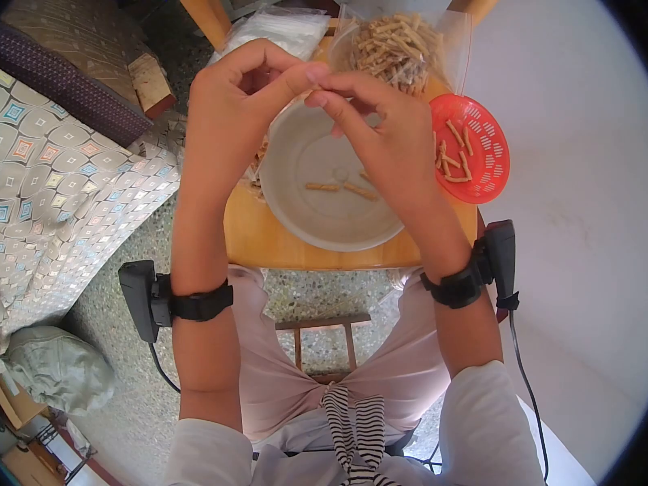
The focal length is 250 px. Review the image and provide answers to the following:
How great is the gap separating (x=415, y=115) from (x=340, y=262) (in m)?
0.239

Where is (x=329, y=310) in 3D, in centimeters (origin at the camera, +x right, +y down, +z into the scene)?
(1.9, 22.3, 80.2)

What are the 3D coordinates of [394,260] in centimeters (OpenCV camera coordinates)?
(10.3, 2.6, 35.2)

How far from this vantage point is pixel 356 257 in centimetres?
34.7

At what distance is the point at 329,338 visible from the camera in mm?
811

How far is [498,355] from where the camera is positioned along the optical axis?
206 millimetres

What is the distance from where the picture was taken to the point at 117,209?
0.483 m

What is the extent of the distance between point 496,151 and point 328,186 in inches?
11.23

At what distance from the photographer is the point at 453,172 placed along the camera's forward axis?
1.095ft

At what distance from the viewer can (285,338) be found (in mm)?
805

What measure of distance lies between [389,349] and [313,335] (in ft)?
1.552

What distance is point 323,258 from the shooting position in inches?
13.65

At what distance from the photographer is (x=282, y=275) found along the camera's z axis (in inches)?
31.01

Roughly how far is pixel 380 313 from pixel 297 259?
561mm

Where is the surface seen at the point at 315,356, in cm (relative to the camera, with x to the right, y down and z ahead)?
(-2.6, 40.1, 82.0)

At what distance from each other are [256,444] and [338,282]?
543 millimetres

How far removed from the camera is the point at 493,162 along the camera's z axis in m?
0.319
